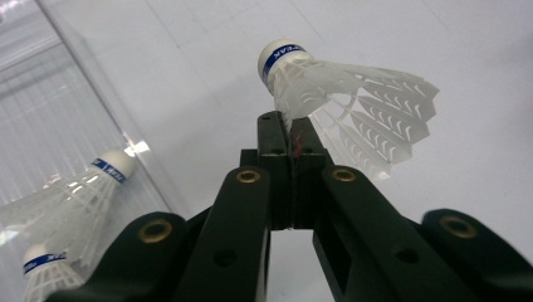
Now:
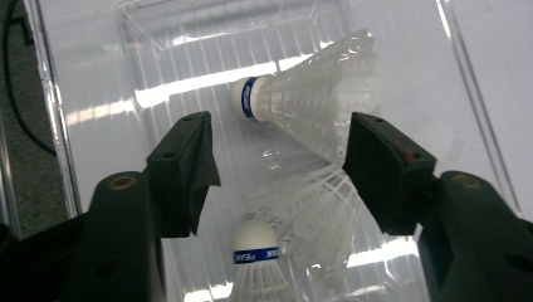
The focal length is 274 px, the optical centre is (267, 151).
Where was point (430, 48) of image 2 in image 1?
[168, 70]
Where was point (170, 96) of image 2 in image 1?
out of view
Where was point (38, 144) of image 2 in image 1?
out of view
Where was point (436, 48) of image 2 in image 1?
[173, 69]
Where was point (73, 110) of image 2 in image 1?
out of view
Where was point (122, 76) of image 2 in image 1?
out of view
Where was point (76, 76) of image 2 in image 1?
out of view
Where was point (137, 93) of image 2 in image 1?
out of view
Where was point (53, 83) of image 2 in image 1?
out of view
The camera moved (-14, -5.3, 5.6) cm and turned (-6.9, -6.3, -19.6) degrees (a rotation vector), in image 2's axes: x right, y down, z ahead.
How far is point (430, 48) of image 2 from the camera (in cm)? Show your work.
In image 1: (168, 70)
Lens distortion: small
Without the rotation = (168, 70) rotated by (6.9, 6.3, 19.6) degrees = (235, 11)
Parallax in x = 235 - 430 = -195 px
Pixels from centre = 235 - 267 = -32 px
Depth = (focal length * move right - pixels from centre * move ahead) / parallax = (274 * (-14) - (-32) * 5.6) / (-195) = (-3836 - (-179.2)) / (-195) = -3656.8 / (-195) = 18.8 cm
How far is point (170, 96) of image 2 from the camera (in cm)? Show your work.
In image 1: out of view, so can't triangulate
Estimated depth ~ 18.0 cm
